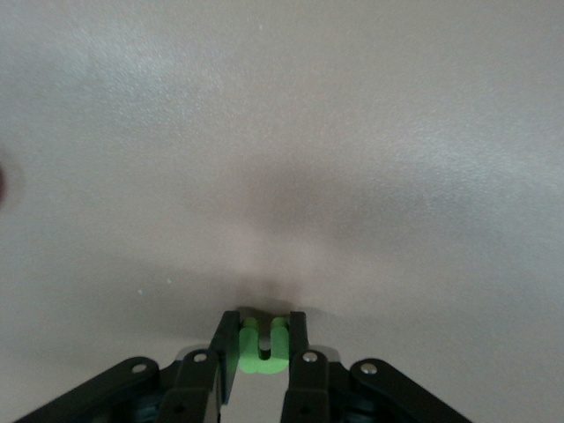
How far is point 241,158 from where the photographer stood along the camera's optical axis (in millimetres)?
149

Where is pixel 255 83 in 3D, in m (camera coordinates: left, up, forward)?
(0.012, 0.055, 0.142)

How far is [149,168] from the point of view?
0.489ft

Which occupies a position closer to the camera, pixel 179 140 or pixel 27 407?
pixel 179 140

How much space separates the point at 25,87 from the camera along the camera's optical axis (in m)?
0.141

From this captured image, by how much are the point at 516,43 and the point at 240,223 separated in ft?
0.455

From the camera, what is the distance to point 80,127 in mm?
145

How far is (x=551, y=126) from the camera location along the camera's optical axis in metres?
0.147

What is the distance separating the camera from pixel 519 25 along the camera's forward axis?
0.454 ft

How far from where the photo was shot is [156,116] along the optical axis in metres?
0.144

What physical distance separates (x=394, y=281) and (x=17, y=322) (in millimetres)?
183

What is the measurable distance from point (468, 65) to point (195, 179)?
12.5cm

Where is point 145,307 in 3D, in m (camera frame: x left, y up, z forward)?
(0.067, -0.044, 0.163)

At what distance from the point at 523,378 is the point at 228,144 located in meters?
0.189

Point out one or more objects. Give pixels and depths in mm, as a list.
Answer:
- small green letter (263,365): 156 mm

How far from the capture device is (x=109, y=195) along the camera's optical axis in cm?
15.1
